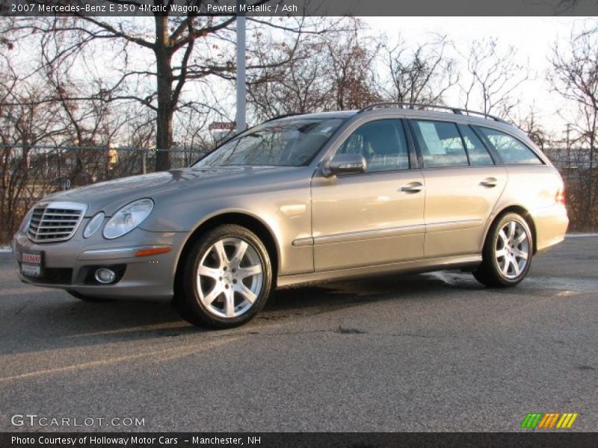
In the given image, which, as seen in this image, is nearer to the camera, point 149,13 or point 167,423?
point 167,423

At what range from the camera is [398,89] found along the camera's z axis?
18.5m

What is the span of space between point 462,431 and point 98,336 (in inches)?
103

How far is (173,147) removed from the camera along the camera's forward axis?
46.5 ft

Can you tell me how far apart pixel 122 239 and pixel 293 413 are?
5.99ft

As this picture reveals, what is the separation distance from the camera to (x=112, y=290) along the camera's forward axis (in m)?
4.21

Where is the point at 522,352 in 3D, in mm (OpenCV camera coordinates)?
(1426, 820, 4043)

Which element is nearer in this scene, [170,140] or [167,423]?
[167,423]

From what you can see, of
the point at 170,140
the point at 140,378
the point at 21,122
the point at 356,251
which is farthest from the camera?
the point at 170,140

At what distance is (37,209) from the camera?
471 centimetres

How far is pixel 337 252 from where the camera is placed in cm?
505

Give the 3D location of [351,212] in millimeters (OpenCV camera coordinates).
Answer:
(424, -93, 5090)

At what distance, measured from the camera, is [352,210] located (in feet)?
16.7

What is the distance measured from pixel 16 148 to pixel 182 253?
7.79 m

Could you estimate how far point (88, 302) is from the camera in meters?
5.48

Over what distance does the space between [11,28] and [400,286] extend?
11.5 m

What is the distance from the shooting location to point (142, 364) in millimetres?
3715

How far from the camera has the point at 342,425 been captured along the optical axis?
2.87 m

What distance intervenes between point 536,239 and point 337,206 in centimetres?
269

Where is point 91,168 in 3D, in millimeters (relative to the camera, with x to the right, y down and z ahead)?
(-3774, -1013, 11508)

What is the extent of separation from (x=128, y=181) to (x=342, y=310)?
2022 millimetres

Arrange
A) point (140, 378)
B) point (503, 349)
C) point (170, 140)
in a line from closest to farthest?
point (140, 378) < point (503, 349) < point (170, 140)

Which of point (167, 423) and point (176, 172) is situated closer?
point (167, 423)
